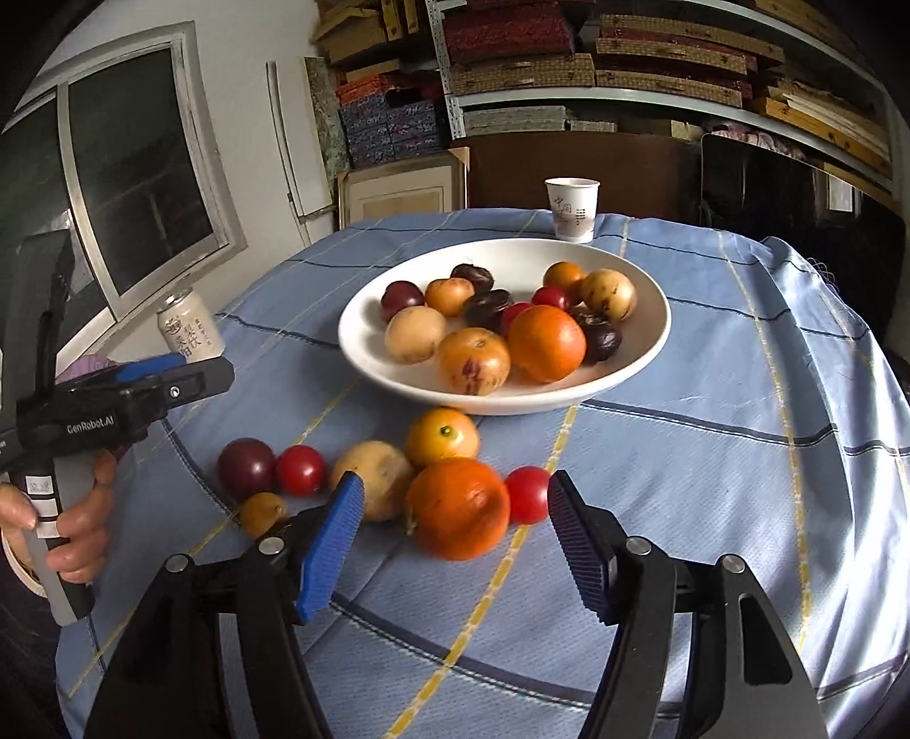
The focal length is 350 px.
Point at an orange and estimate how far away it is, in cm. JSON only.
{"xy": [456, 503], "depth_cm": 12.9}
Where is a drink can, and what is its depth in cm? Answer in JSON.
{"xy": [187, 327], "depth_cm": 29.1}
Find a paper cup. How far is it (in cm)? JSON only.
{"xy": [573, 196], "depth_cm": 37.9}
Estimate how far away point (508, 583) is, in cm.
13.8
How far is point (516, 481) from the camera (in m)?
0.152
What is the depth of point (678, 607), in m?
0.061
